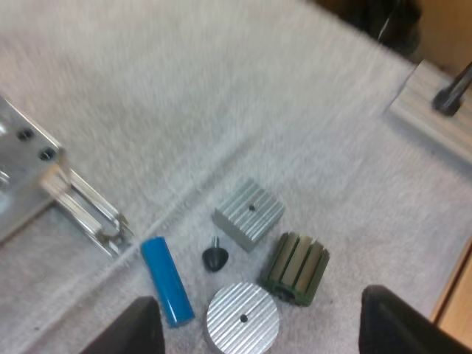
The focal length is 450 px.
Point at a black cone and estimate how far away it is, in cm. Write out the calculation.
Position in the image: (214, 258)
Opposite edges: (206, 269), (221, 248)
Span in the image = sqrt((221 - 206)**2 + (269 - 248)**2) = 26 px
Actual span ~ 1.9 cm
Depth = focal length * actual span / span in the image = 450 * 1.9 / 26 = 32.9 cm
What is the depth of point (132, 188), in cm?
35.0
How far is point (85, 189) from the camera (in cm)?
33.0
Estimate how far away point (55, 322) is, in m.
0.292
